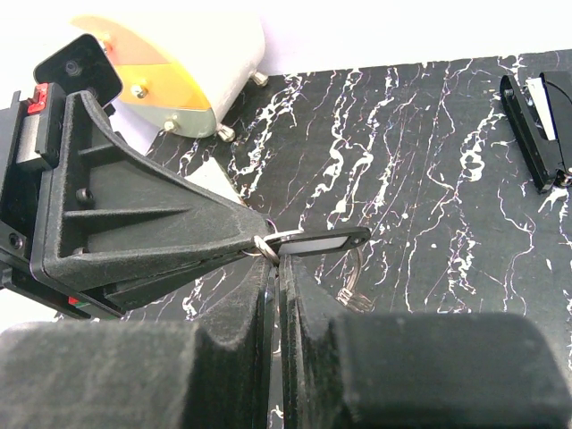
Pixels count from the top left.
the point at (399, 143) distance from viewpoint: 18.0 in
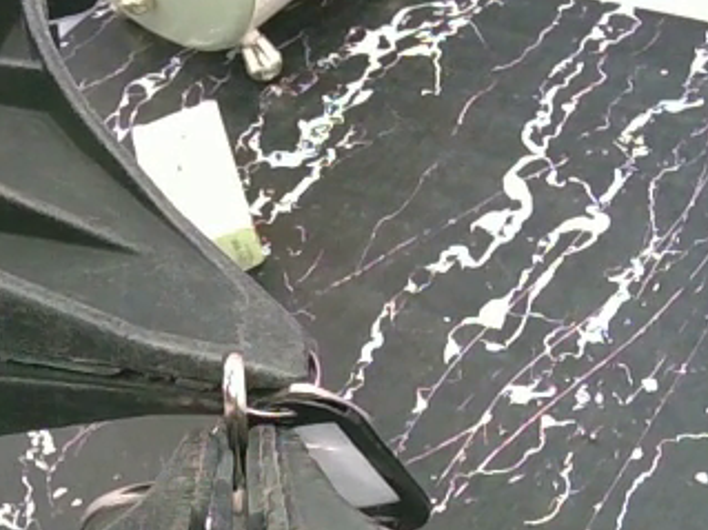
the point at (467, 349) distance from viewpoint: 17.0 in
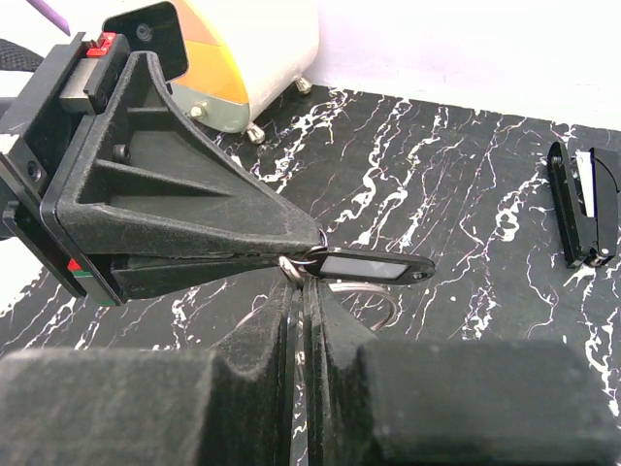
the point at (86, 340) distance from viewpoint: 18.4 in
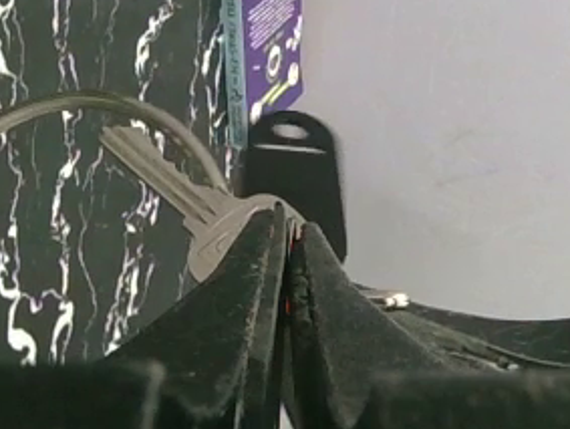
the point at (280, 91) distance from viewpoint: 30.1 in
